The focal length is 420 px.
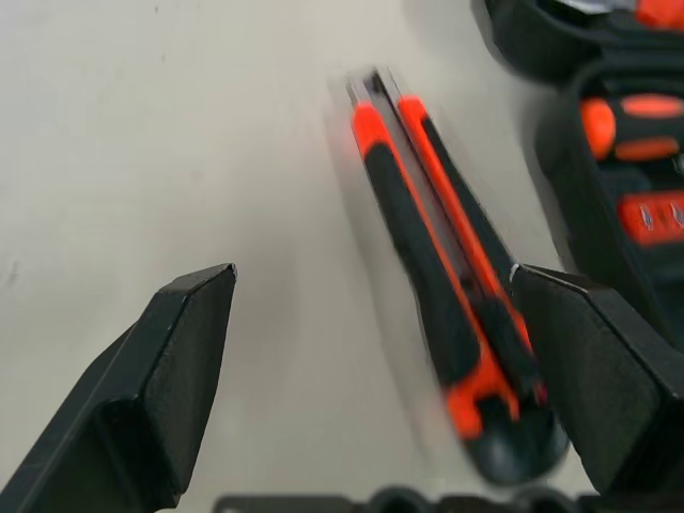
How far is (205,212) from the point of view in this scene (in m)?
0.137

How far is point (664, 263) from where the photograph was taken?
0.148 m

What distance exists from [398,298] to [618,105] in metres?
0.118

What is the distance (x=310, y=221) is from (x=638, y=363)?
0.102 metres

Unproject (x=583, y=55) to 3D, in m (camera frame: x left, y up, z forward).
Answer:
(-0.100, 0.084, 0.174)

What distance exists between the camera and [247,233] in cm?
13.7

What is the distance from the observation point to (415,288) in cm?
14.0

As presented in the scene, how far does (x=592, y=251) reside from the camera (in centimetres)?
14.8

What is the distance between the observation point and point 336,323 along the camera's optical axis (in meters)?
0.133

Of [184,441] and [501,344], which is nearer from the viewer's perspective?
[184,441]

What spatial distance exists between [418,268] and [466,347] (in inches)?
1.15

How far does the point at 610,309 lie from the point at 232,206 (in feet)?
0.360

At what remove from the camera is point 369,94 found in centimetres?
16.7

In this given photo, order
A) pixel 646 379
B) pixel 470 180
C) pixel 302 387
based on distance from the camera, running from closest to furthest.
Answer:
pixel 646 379 → pixel 302 387 → pixel 470 180

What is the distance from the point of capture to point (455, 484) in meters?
0.124

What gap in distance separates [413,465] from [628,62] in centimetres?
17.9

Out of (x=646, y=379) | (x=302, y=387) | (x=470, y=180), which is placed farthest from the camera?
(x=470, y=180)

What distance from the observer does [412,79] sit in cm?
16.9

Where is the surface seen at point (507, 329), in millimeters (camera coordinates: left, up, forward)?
(-51, -22, 130)

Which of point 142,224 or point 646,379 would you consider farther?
point 142,224

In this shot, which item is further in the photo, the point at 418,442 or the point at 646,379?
the point at 418,442

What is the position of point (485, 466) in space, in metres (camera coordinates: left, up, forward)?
(-0.042, -0.061, 0.122)

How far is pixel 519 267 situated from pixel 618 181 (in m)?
0.091
